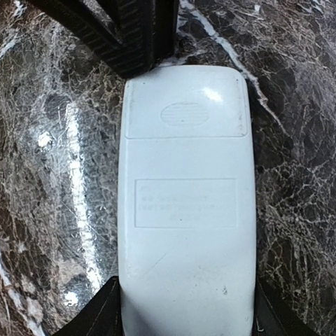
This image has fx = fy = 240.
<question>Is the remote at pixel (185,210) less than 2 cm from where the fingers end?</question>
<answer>No.</answer>
